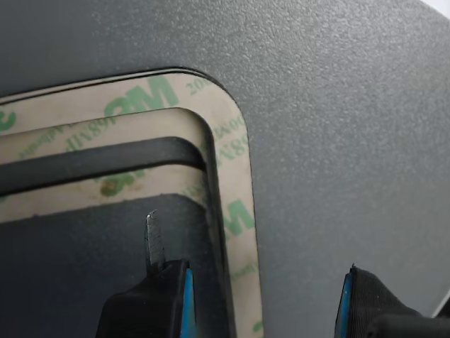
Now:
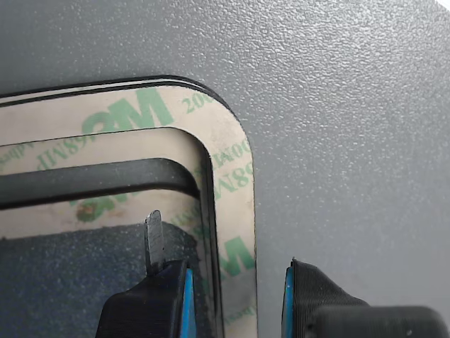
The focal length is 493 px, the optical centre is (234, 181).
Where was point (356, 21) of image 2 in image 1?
[333, 14]
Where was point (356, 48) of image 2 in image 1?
[335, 37]
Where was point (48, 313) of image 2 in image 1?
[76, 284]
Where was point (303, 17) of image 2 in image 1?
[287, 13]
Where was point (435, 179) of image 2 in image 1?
[418, 150]
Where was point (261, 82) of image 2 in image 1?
[255, 70]
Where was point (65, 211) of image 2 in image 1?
[91, 188]
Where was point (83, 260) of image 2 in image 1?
[107, 233]
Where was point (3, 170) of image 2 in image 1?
[36, 153]
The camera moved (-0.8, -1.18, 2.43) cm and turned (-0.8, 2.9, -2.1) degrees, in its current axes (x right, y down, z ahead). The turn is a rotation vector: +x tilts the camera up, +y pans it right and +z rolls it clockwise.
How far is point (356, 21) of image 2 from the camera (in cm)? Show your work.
Same point in image 1: (333, 14)
Lens distortion: too large to triangulate
Depth by eye ≈ 13.8 cm
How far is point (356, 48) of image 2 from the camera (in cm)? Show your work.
Same point in image 1: (335, 37)
Lens distortion: too large to triangulate
Depth by eye ≈ 14.2 cm
